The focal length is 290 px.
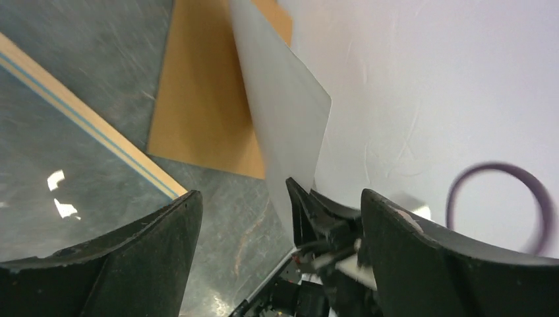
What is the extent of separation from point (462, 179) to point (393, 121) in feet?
0.64

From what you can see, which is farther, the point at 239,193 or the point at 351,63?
the point at 351,63

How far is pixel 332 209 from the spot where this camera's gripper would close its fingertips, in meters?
0.14

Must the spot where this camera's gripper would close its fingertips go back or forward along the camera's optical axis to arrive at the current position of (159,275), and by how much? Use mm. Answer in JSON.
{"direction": "back", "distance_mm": 53}

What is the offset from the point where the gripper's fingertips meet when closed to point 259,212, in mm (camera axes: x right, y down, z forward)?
(-50, 92, 448)

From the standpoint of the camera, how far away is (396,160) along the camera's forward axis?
69.1 centimetres

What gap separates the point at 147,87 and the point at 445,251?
0.43 metres

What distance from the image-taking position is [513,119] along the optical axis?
541 mm

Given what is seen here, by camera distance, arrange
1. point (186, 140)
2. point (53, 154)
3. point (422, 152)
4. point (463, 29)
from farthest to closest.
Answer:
1. point (422, 152)
2. point (463, 29)
3. point (186, 140)
4. point (53, 154)

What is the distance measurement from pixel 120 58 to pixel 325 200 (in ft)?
1.07

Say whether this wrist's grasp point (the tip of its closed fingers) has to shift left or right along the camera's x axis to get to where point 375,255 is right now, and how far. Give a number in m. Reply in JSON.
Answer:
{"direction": "right", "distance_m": 0.042}

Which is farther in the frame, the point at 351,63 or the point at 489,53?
the point at 351,63

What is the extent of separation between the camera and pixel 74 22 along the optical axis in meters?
0.34

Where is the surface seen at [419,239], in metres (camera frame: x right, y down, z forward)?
(0.040, 0.023, 0.083)

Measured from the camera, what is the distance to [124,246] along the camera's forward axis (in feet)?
0.26

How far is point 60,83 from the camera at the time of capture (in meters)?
0.31

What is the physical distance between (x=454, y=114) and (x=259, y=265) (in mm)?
515

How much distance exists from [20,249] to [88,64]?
0.716 feet

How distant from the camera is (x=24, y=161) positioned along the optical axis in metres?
0.30

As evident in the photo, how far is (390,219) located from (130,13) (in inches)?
17.33

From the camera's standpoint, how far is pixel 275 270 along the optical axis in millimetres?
635

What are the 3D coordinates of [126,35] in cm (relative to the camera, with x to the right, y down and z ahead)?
(-21.4, -16.9, 38.4)

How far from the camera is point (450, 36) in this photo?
1.803ft

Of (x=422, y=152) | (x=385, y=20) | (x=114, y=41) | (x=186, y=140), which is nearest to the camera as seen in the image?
(x=114, y=41)

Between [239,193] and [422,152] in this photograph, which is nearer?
[239,193]

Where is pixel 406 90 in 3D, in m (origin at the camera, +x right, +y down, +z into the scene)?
(0.269, -0.151, 0.625)

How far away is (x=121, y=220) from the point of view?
1.224ft
